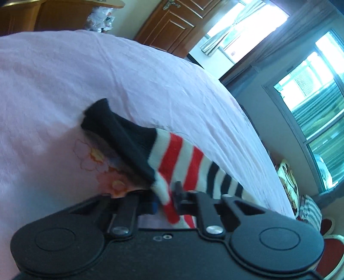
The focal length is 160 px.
From the viewpoint of this shot, is the pink bedsheet at (107, 75) under 11 cm away? Return a boolean. -> False
Which sits further from the lens, the spot at (129, 223) or the spot at (275, 179)? -> The spot at (275, 179) is further.
what is distance of the spot at (273, 160) to the camera -> Close to 151.1 cm.
At what distance from the camera does the spot at (202, 97) appear? -> Maybe 32.7 cm.
Work out how far the spot at (209, 46) is from the camera's viewpoint. -> It's 294.1 cm away.
